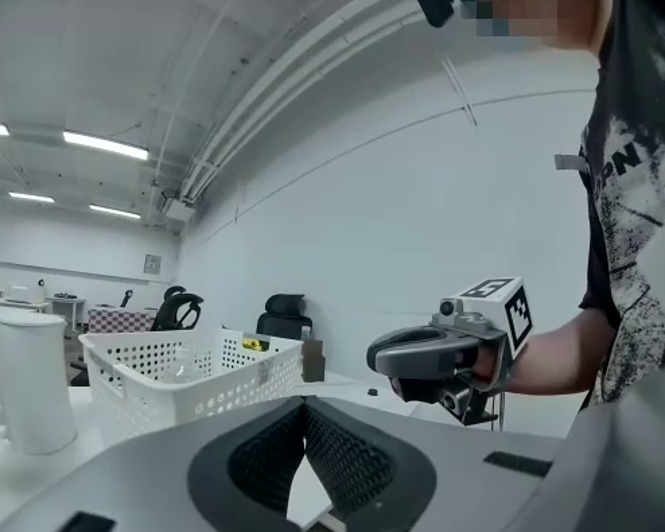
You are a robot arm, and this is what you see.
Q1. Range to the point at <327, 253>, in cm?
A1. 139.1 centimeters

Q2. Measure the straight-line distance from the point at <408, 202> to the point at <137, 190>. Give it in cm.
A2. 572.3 centimeters

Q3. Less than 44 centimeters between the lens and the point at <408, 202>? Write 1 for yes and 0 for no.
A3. 0

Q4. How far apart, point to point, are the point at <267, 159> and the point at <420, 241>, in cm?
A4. 206.0 centimeters

